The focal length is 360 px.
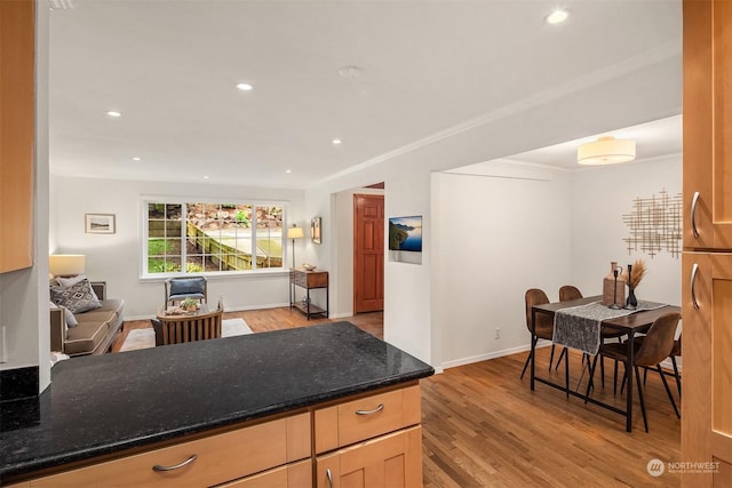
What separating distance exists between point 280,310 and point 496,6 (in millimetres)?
6386

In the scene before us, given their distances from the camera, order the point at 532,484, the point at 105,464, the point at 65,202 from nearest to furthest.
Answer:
the point at 105,464 < the point at 532,484 < the point at 65,202

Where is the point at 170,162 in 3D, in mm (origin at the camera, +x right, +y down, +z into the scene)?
(-2639, -1099, 4863)

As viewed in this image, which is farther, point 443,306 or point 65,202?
point 65,202

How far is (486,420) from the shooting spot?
2.89 metres

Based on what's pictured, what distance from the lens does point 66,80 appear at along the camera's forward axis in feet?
7.51

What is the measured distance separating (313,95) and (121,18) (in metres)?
1.16

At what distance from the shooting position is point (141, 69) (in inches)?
84.0

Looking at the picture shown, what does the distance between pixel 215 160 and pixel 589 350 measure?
4647 mm

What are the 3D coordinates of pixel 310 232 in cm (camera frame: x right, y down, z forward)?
(-114, -23, 736)

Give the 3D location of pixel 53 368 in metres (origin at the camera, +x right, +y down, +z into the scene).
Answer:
(-1.30, 0.52, 1.49)

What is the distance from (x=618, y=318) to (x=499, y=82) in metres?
2.24

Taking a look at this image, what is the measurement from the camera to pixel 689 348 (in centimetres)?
124

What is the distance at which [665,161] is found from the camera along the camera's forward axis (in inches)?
162

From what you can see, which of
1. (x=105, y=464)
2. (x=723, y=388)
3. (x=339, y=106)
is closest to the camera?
(x=105, y=464)

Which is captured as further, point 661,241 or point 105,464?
point 661,241

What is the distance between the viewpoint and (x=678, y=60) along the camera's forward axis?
1.84 m

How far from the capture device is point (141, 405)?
1.18 metres

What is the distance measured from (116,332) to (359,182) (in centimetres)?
372

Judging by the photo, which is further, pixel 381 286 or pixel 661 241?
pixel 381 286

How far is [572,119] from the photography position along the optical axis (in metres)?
2.35

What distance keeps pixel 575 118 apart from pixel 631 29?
657 mm

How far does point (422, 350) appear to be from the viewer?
3.95 meters
